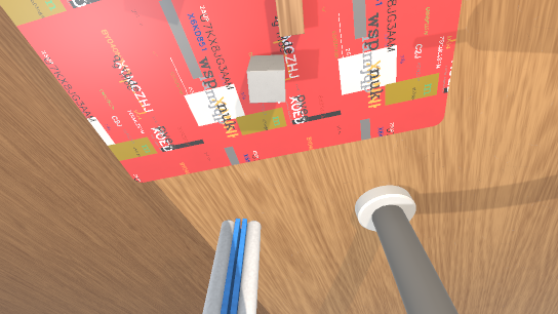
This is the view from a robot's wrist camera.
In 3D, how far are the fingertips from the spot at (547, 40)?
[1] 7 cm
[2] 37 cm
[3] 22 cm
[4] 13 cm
2
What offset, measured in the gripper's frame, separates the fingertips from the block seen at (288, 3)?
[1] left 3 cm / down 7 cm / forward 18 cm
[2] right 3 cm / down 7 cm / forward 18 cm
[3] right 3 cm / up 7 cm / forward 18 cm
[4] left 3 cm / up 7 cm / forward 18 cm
3
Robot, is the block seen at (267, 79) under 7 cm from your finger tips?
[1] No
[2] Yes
1
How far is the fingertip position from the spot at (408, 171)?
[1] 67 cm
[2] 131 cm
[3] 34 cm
3
